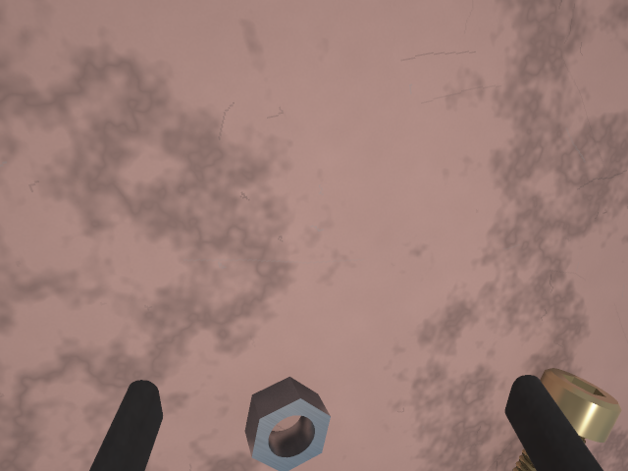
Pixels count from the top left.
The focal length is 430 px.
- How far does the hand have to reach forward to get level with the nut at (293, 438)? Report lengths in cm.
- 3.4 cm
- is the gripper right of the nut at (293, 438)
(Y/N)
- Y
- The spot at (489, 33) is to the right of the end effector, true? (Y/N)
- Y
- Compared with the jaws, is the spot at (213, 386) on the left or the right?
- Left
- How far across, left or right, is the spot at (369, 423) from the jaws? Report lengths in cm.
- Right: 1.9 cm
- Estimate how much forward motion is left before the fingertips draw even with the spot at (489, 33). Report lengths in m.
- 0.084 m
